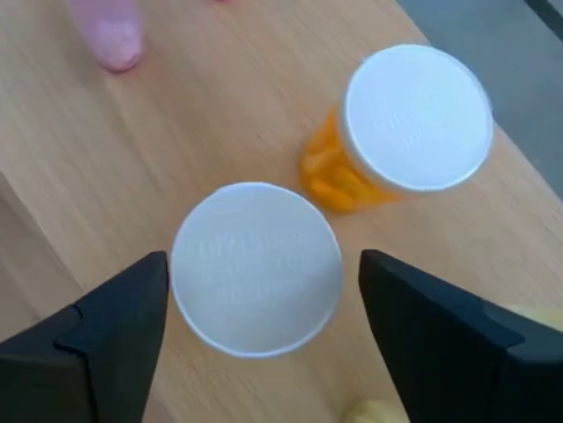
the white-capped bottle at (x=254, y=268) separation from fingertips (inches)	0.4
